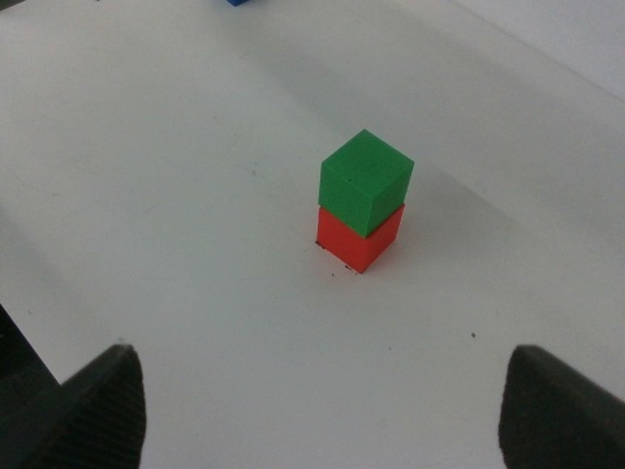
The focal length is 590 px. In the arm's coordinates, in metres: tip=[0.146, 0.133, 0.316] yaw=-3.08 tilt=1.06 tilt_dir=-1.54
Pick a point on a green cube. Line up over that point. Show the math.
Green cube: at (365, 171)
Spot straight below the gripper: below the picture
Error right in the picture: about 0.056 m
Error up in the picture: about 0.266 m
Picture right, in the arm's axes = (cos(yaw), sin(yaw)) = (cos(-3.08), sin(-3.08)) = (-0.998, -0.062)
Picture up, in the arm's axes = (-sin(yaw), cos(yaw)) = (0.062, -0.998)
Move = error right * picture right + error up * picture up = 0.056 * (-0.998, -0.062) + 0.266 * (0.062, -0.998) = (-0.039, -0.269) m
Goal = tip + move = (0.146, 0.133) + (-0.039, -0.269) = (0.107, -0.136) m
Length of the move = sqrt((-0.039)^2 + (-0.269)^2) = 0.272 m
Lined up before moving (within 0.02 m)? 0.272 >= 0.02, so no
